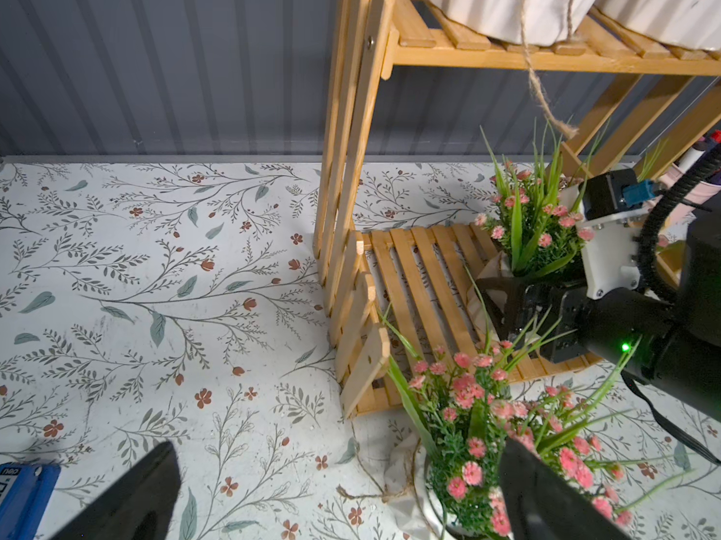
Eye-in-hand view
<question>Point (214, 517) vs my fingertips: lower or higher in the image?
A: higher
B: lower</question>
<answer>B</answer>
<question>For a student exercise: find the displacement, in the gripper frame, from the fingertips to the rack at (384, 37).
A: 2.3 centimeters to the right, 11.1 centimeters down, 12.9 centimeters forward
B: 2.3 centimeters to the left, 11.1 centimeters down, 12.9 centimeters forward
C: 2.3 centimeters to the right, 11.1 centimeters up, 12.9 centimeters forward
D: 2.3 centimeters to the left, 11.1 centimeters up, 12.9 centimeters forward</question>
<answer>C</answer>
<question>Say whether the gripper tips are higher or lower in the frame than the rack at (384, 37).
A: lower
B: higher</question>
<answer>A</answer>
